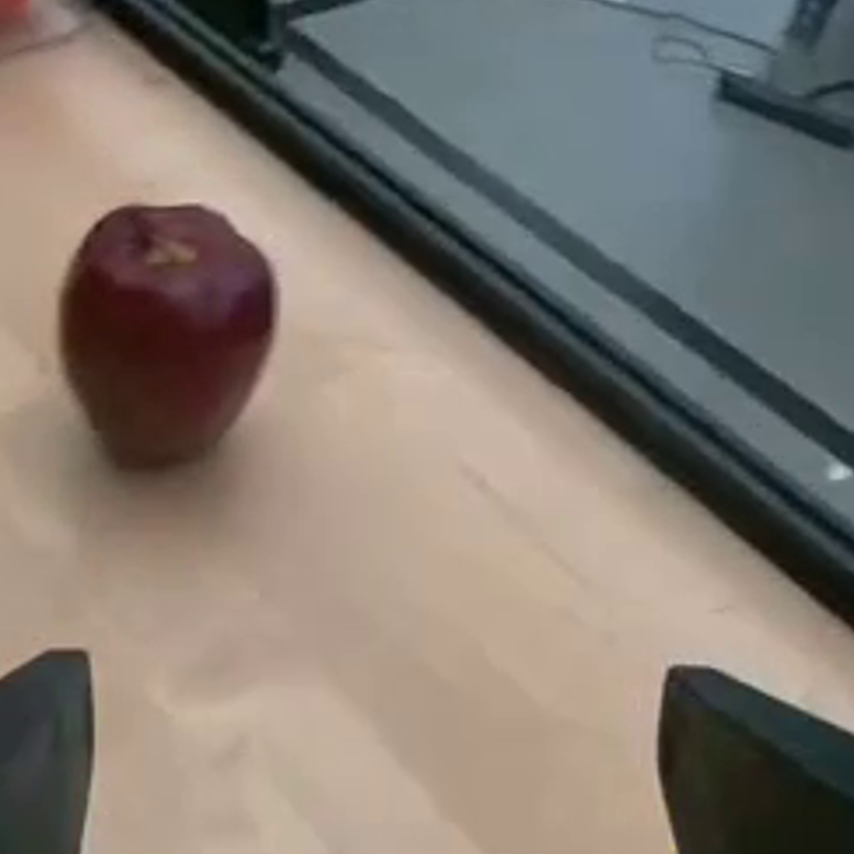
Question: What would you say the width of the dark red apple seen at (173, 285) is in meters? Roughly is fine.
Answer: About 0.07 meters

